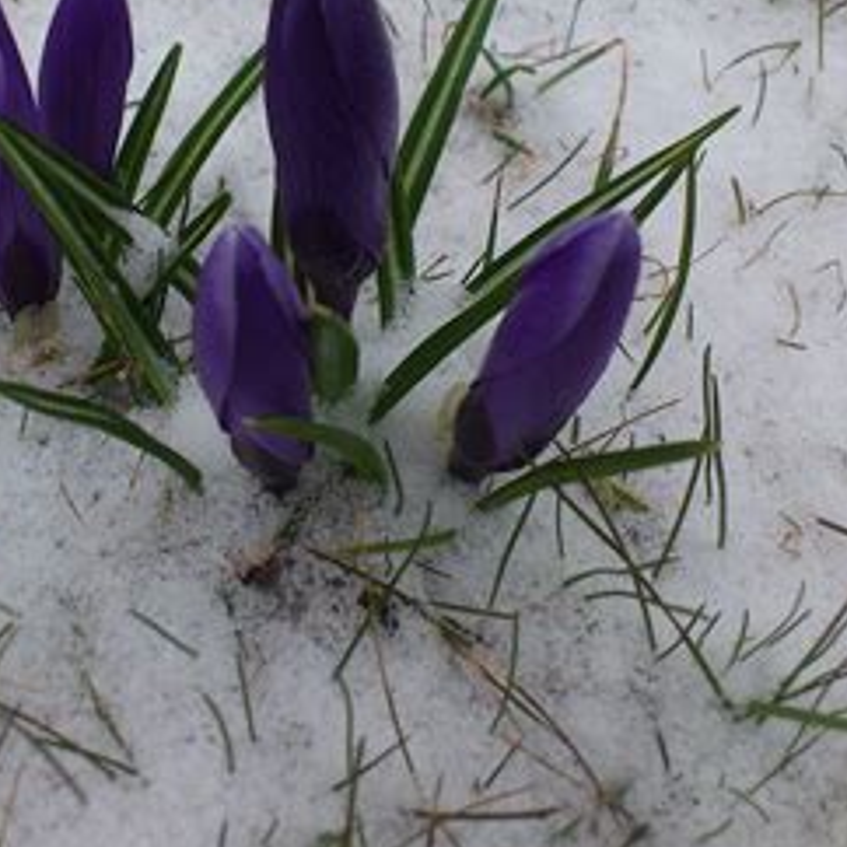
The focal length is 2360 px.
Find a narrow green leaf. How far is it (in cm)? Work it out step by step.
Location: (526, 246)
Endpoints: (372, 407), (736, 110)
Span in pixels = sqrt((736 - 372)^2 + (407 - 110)^2) = 470 px
Actual span ≈ 5.8 cm
Depth = focal length * actual span / span in pixels = 2360 * 5.8 / 470 = 29.1 cm
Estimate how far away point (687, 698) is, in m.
0.287
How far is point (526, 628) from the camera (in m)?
0.291
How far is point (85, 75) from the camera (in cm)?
28.2
